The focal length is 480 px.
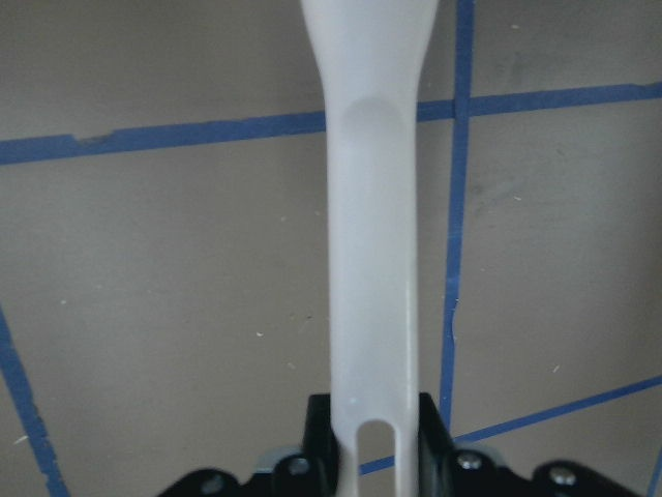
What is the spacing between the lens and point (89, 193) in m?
0.221

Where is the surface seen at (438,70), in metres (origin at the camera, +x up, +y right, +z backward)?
(0.093, 0.055, -0.250)

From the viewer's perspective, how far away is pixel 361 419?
0.417 ft

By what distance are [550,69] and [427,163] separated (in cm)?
8.7

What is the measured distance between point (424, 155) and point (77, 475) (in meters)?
0.269

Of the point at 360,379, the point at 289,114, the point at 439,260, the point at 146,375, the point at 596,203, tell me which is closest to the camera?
the point at 360,379

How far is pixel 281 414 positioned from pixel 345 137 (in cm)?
22.7

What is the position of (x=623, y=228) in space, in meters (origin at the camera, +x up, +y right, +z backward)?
(0.015, 0.202, -0.332)

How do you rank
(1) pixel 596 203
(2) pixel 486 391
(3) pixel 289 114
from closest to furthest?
1. (3) pixel 289 114
2. (1) pixel 596 203
3. (2) pixel 486 391

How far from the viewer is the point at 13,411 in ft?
0.816

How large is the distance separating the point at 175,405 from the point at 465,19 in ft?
0.863

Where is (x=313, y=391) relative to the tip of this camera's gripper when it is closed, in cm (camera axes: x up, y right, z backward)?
(-3.2, -2.4, -14.3)

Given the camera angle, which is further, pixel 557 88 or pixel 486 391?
pixel 486 391

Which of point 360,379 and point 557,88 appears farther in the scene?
point 557,88

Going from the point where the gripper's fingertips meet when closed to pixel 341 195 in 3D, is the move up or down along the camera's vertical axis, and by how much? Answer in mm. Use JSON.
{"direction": "up", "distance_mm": 72}

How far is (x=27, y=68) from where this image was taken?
19.6cm

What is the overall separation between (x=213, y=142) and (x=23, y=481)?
0.218 meters

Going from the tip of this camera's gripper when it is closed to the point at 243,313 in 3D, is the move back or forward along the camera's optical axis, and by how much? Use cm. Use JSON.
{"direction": "forward", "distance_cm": 10.8}

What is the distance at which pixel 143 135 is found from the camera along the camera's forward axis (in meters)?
0.219

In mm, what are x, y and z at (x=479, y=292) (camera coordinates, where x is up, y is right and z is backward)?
(-28, 96, -314)

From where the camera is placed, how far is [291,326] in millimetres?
281

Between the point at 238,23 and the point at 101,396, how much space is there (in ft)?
0.670

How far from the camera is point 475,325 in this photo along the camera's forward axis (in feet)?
1.064

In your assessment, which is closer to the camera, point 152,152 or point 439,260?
point 152,152

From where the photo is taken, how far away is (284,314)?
276mm

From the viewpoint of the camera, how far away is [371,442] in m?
0.334

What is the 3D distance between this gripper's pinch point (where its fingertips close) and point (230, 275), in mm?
126
